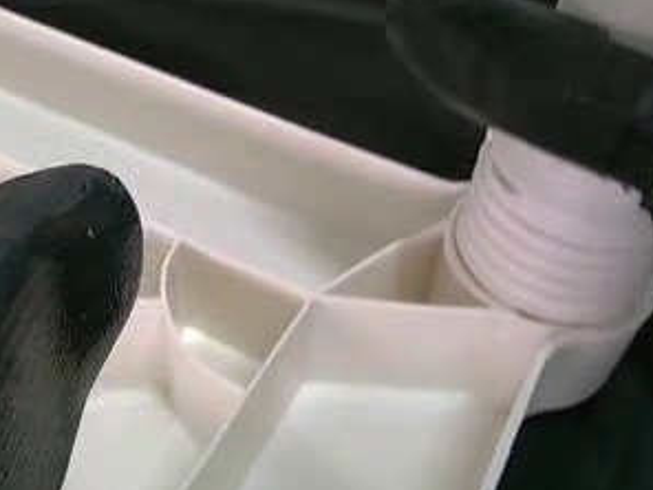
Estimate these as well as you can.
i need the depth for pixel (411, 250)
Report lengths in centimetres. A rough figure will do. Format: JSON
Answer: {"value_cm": 22}
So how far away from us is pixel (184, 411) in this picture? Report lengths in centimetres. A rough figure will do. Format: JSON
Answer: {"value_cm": 20}
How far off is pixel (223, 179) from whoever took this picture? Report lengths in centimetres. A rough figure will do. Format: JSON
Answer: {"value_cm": 25}
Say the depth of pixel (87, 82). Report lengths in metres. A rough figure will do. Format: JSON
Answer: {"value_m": 0.26}
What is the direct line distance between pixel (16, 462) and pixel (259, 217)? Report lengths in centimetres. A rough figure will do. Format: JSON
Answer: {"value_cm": 18}
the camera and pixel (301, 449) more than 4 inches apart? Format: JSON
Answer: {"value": true}
